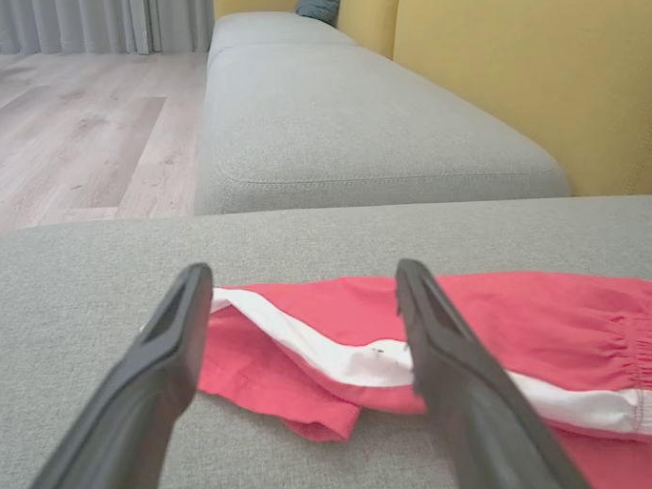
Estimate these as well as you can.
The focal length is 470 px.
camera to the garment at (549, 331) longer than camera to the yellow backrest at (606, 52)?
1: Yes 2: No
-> 2
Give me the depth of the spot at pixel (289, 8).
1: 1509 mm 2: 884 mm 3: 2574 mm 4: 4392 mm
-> 3
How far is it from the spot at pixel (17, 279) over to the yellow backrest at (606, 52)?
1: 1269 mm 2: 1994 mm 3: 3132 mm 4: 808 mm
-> 4
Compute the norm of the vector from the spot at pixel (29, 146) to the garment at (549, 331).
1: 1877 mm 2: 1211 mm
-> 1
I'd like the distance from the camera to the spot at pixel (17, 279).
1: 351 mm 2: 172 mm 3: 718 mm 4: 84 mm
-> 1
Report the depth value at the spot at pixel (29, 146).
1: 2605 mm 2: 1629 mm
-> 2
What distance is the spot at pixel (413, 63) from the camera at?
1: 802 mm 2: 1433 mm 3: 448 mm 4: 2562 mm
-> 2
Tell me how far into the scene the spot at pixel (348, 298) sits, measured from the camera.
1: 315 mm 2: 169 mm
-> 1
